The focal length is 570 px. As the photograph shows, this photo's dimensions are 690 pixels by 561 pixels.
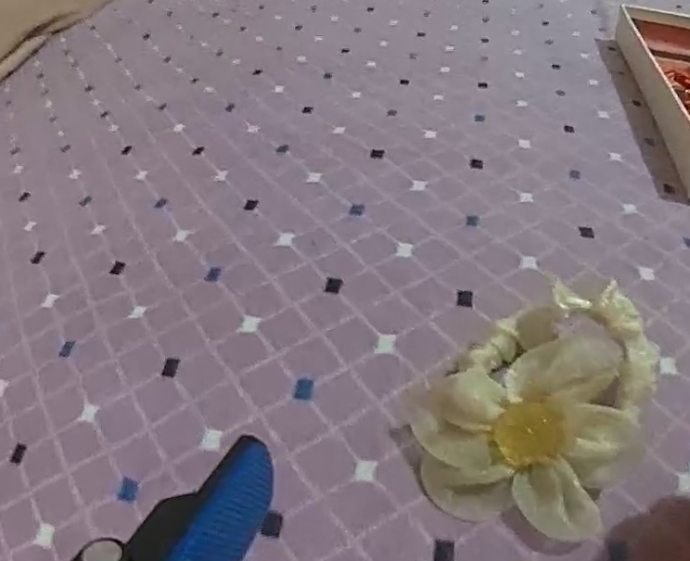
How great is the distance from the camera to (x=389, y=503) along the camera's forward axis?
0.552ft

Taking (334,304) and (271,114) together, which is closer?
(334,304)

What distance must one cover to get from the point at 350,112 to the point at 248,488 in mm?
278

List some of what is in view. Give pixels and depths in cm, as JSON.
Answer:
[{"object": "cream flower scrunchie", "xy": [535, 410], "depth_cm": 15.7}]

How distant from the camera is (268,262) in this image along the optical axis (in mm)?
250

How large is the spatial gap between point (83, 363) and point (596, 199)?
0.251 meters

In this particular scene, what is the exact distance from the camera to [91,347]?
0.224m

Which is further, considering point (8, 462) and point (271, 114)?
point (271, 114)

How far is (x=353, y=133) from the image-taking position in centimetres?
32.3

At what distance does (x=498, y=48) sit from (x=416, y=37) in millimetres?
67

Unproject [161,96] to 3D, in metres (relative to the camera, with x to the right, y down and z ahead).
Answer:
(-0.139, -0.130, 0.390)

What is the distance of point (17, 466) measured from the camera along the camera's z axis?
0.606ft

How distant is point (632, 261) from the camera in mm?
232

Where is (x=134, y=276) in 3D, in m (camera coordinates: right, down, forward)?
(-0.098, -0.002, 0.252)

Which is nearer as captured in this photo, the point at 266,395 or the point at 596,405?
the point at 596,405

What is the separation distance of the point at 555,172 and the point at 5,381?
0.288 metres

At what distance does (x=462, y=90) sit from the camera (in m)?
0.360

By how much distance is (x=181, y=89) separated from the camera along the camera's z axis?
0.393 m
